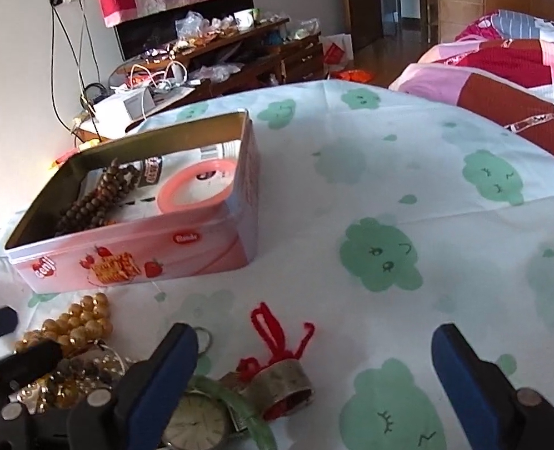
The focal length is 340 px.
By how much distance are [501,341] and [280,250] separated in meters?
0.139

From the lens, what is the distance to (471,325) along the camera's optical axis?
14.2cm

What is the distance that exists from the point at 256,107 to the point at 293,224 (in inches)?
8.53

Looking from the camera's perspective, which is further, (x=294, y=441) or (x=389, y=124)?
(x=389, y=124)

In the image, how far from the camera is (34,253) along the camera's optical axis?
19.7cm

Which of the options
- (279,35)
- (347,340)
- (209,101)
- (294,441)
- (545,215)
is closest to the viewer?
(294,441)

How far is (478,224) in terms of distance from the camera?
189 millimetres

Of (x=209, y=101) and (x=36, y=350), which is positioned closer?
(x=36, y=350)

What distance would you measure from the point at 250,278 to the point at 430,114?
25.1 cm

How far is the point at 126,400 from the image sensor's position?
0.070 m

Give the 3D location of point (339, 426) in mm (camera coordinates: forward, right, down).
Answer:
(124, 25, 85)

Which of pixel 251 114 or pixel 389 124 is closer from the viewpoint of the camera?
pixel 389 124

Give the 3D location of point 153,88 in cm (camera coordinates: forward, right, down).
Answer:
(125.4, -51.3, -55.5)

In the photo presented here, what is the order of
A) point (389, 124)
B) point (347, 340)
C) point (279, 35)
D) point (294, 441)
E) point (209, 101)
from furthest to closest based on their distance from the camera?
point (279, 35), point (209, 101), point (389, 124), point (347, 340), point (294, 441)

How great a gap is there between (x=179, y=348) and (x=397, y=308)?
11.2 cm

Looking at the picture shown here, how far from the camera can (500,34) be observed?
0.896 m

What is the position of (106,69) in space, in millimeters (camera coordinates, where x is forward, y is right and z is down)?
(1335, -813, -723)

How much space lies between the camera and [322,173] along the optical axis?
0.888 ft

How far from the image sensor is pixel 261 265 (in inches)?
8.17

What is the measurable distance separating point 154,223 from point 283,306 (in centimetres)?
8.6

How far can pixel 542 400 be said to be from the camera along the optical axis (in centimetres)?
5.6

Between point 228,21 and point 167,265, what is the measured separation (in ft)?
5.162

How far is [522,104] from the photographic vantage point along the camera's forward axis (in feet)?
1.337
